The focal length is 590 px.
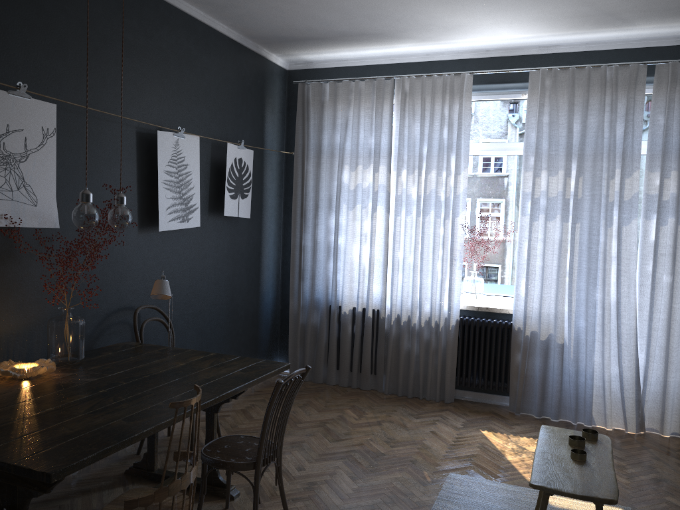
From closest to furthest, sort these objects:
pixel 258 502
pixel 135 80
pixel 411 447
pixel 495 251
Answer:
pixel 258 502 < pixel 135 80 < pixel 411 447 < pixel 495 251

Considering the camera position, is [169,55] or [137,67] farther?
[169,55]

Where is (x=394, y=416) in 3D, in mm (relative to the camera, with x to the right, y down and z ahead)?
(427, 1197, 4649)

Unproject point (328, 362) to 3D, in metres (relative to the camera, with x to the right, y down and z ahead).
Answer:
(-0.11, 0.91, 5.45)

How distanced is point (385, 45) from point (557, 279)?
238cm

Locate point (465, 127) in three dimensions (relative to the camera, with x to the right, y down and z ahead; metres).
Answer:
(1.05, -1.14, 4.90)

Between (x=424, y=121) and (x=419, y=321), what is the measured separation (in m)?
1.71

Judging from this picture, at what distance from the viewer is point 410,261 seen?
512 cm

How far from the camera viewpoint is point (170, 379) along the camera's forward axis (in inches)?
111

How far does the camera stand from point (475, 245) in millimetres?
4947

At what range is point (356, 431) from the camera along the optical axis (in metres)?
4.28

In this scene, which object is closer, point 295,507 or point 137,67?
point 295,507

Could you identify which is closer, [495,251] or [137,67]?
[137,67]

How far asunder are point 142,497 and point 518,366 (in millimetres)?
3547

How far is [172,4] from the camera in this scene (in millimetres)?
4022

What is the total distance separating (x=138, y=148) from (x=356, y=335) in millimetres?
2528

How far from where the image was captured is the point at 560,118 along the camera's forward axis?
4622mm

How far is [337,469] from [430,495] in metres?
0.60

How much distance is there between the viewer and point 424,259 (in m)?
5.03

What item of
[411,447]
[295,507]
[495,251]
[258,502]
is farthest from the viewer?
[495,251]

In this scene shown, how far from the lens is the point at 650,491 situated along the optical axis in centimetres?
346

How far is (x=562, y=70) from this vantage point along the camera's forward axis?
181 inches

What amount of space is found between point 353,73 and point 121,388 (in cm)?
378
